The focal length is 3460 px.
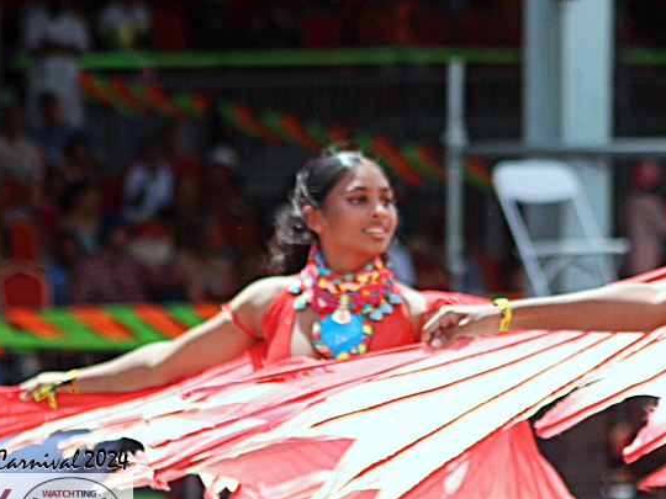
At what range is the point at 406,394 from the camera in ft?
25.4

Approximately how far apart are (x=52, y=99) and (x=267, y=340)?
12.9 meters

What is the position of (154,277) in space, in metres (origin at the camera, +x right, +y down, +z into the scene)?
(-0.97, 0.15, 18.79)

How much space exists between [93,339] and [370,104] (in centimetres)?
814

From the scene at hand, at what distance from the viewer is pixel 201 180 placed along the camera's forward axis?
21751 mm

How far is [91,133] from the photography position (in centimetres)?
2253

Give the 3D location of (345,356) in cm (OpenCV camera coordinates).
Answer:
(3, 27, 873)

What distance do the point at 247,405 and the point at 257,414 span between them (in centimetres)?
17

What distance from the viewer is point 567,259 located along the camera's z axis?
55.6ft

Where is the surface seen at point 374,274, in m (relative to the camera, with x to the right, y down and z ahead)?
(0.11, 0.07, 9.12)

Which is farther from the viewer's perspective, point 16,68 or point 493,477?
point 16,68

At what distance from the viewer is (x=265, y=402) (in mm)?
8086

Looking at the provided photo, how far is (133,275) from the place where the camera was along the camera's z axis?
726 inches

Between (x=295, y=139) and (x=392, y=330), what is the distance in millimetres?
14408

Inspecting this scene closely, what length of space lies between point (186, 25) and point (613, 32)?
31.8ft

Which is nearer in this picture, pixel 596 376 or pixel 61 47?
pixel 596 376

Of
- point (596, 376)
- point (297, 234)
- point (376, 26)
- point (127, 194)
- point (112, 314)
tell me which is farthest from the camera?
point (376, 26)

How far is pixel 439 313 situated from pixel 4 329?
330 inches

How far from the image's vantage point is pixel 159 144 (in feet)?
72.0

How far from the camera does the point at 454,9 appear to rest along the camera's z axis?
92.2ft

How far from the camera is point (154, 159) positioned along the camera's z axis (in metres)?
21.6

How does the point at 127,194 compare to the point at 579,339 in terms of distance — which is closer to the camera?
the point at 579,339

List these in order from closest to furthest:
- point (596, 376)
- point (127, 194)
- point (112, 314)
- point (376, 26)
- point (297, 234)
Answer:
point (596, 376) → point (297, 234) → point (112, 314) → point (127, 194) → point (376, 26)
